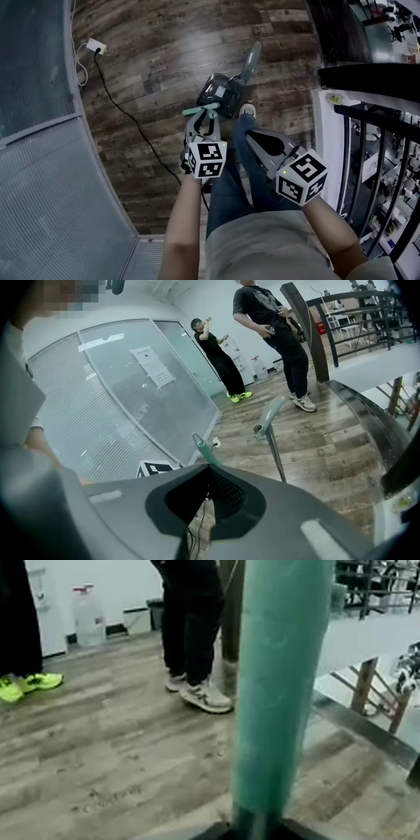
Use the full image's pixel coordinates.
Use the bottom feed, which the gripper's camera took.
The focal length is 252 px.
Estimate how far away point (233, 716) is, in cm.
124.9
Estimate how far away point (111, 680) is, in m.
1.58
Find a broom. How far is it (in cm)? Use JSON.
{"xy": [280, 612], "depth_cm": 6.5}
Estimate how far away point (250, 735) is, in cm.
7.9
